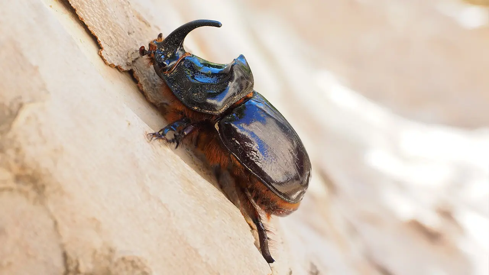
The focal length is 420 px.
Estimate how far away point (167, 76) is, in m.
0.06
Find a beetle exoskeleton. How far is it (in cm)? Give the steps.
Position in the image: (231, 127)
Endpoints: (161, 35), (293, 209)
Apparent size = √((293 - 161)² + (209 - 35)²) = 218 px
True size ≈ 3.3 cm
Depth = focal length · true size / apparent size = 420 · 3.3 / 218 = 6.4 cm
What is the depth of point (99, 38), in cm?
5.7
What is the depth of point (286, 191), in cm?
6.4
